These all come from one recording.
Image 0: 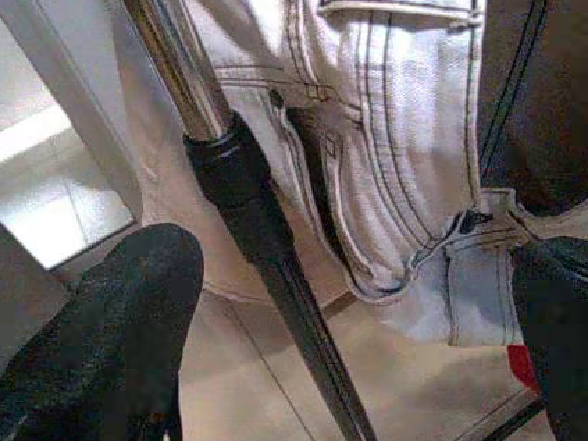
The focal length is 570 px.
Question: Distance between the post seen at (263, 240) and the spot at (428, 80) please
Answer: ~0.094m

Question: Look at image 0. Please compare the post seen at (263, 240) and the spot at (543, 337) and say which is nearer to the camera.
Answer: the spot at (543, 337)

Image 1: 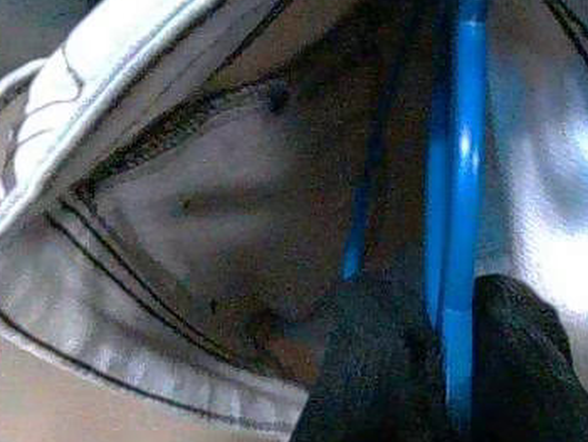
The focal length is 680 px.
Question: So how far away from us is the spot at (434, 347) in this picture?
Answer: ~0.073m

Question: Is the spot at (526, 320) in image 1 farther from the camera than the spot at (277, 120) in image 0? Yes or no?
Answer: no

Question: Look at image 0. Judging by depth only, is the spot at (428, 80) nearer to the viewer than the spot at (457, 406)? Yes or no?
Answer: yes

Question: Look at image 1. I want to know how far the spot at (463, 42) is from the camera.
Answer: ~0.076m

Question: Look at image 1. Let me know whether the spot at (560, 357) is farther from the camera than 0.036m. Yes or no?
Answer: yes

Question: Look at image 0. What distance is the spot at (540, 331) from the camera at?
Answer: ~0.091m

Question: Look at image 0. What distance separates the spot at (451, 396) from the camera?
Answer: ~0.867m

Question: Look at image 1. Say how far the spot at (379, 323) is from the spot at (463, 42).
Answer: ~0.033m

